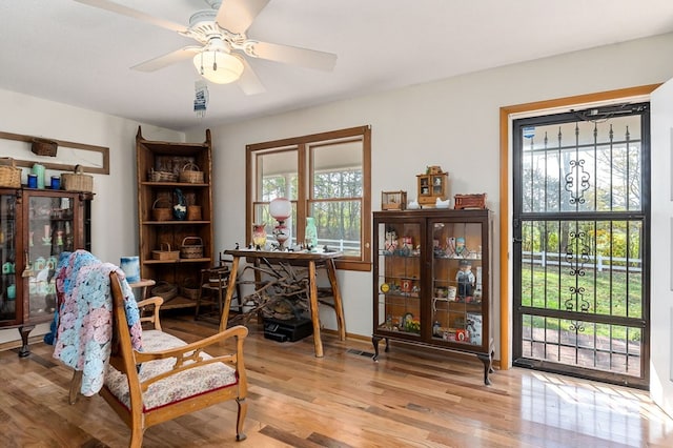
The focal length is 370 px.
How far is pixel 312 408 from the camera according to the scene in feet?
7.78

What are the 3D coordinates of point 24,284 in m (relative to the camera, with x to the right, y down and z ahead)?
(-2.83, 0.55, 3.32)

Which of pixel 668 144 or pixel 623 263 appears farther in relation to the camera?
pixel 623 263

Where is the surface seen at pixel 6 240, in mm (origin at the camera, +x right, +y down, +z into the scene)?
(-2998, 148, 3324)

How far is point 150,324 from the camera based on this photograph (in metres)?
4.29

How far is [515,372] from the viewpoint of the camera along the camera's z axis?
2.93 meters

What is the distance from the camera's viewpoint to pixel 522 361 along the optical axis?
3059mm

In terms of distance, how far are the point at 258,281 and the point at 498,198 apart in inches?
108

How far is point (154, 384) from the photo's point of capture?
1812 mm

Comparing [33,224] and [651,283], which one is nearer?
[651,283]

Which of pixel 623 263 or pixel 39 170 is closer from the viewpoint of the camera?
pixel 623 263

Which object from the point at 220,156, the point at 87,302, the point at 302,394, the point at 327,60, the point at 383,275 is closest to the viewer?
the point at 87,302

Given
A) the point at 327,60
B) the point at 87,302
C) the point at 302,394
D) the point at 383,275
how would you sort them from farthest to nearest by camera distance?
the point at 383,275, the point at 302,394, the point at 327,60, the point at 87,302

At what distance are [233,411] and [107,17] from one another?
8.52 ft

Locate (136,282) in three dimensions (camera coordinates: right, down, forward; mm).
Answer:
(-1758, 512, 3209)

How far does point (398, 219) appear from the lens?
3141 millimetres

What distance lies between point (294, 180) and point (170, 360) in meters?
2.56

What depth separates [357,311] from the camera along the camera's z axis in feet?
12.3

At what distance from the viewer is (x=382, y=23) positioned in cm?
236

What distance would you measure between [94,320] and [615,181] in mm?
3457

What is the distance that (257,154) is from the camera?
15.0 ft

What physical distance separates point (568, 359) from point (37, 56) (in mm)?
4788

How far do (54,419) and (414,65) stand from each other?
11.6ft
